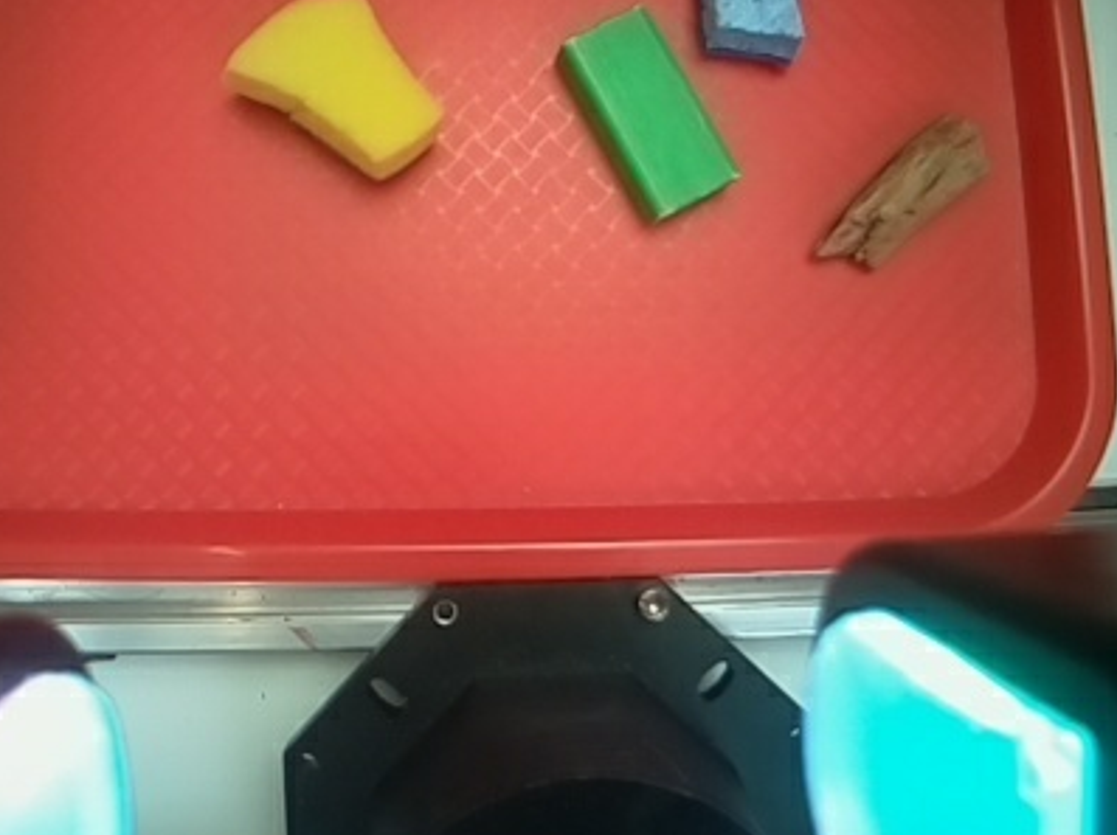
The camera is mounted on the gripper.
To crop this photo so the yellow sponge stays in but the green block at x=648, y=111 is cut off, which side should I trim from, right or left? right
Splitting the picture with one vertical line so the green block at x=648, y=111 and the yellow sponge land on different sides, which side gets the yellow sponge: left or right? left
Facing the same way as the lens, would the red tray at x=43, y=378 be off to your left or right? left
